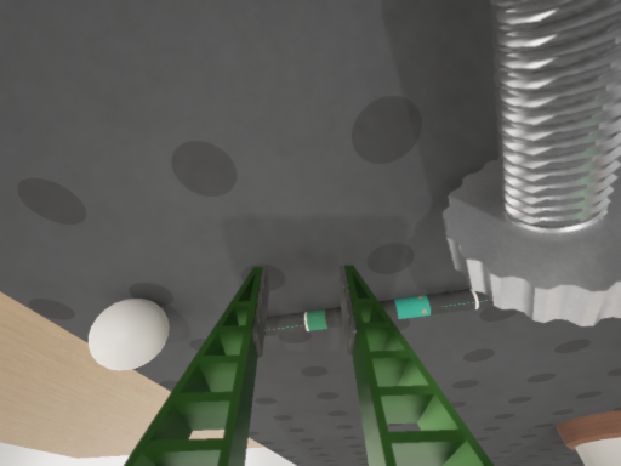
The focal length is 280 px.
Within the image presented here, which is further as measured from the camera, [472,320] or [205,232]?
[472,320]

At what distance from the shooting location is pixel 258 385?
21.7 centimetres

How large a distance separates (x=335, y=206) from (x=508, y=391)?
0.839 ft

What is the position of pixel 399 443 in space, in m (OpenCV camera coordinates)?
(0.020, 0.046, 0.060)

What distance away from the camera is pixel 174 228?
0.10 metres

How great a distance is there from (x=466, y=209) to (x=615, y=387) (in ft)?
0.97

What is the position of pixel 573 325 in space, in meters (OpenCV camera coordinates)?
(0.150, 0.053, 0.158)

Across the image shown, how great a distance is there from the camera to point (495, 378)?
0.698 feet

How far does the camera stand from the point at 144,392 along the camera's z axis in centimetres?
215.8

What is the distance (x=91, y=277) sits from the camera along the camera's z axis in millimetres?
122

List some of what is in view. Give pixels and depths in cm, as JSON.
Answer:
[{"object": "ball", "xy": [129, 334], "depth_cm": 11.3}, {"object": "pen", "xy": [391, 306], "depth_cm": 13.1}, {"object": "bolt", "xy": [554, 178], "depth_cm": 5.3}]

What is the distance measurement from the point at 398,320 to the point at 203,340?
11.4 cm

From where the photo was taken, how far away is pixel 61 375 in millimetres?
1902

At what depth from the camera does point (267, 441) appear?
1.174ft

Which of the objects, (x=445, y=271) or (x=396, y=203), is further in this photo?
(x=445, y=271)

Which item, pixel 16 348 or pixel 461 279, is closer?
pixel 461 279

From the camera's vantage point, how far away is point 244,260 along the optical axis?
116mm

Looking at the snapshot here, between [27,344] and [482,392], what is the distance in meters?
2.27
